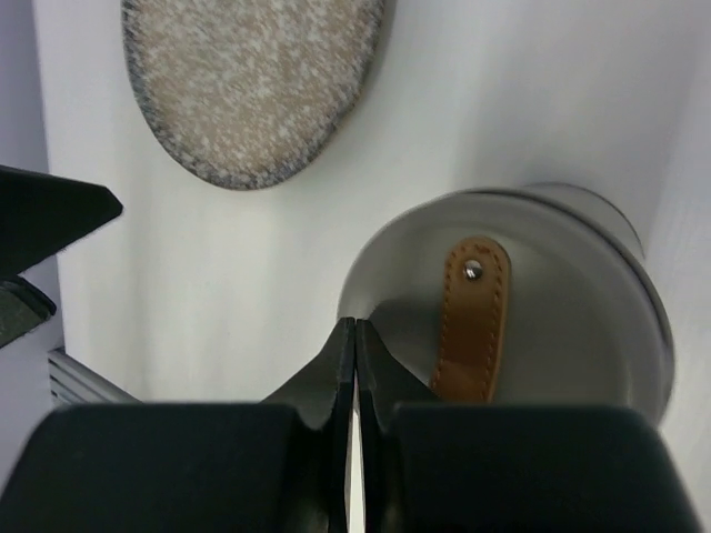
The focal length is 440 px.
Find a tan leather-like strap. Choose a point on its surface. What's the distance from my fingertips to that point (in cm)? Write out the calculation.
Where the fingertips would meet: pixel (354, 328), depth ≈ 14.9 cm
Tan leather-like strap: pixel (474, 302), depth ≈ 12.5 cm
Ahead = object depth - fingertip depth = 12.5 - 14.9 = -2.4 cm
Right of the fingertips ≈ 3.5 cm
Down from the fingertips ≈ -1.0 cm
Straight-line distance = √(ahead² + right² + down²) = √((-2.4)² + 3.5² + (-1.0)²) = 4.4 cm
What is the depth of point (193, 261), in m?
0.449
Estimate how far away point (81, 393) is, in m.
0.642
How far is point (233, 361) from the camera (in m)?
0.449
